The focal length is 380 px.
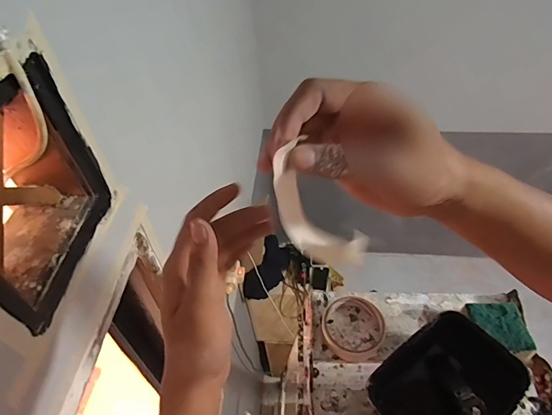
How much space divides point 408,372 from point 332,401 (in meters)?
0.110

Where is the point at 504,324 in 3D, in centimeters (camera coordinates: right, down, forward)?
(29.9, 15.3, 49.4)

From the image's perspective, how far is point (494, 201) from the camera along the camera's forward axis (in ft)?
0.935

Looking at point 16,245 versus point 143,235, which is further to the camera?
point 143,235

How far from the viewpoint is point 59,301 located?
42.6cm

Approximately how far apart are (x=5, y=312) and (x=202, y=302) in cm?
21.0

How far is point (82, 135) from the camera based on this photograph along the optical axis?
0.463m

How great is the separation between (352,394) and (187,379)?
0.919 ft

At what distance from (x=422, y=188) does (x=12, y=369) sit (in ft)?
1.315

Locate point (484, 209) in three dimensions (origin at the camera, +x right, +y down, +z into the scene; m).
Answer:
(0.160, 0.002, 0.290)

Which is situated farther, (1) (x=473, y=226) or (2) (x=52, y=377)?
(2) (x=52, y=377)

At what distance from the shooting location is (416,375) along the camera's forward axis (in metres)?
0.490

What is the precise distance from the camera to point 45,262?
0.422 meters

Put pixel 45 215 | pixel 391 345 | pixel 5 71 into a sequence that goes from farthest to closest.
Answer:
pixel 391 345, pixel 45 215, pixel 5 71

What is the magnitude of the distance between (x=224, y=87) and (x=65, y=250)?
43.3 cm

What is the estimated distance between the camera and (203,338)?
27.4cm

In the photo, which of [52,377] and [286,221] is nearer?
[286,221]

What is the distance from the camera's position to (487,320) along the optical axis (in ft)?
1.627

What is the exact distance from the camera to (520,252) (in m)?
0.321

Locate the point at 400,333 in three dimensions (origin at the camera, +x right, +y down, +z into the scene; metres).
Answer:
(0.174, 0.176, 0.527)

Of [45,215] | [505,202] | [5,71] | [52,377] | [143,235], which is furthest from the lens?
[143,235]

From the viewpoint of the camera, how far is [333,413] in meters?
0.460

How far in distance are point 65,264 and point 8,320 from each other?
0.095 metres
